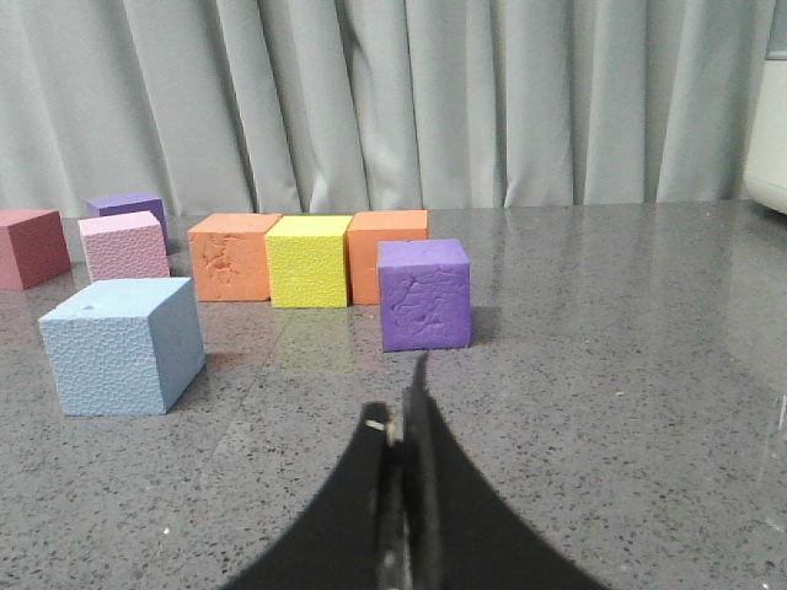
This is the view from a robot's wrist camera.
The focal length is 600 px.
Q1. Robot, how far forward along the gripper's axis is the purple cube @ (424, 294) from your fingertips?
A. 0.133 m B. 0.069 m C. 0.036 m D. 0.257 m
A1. D

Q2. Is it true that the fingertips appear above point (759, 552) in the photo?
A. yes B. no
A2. A

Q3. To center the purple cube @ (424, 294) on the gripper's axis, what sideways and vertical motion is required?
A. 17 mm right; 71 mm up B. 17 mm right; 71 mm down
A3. B

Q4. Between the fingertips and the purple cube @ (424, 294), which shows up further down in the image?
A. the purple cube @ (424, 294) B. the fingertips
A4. B

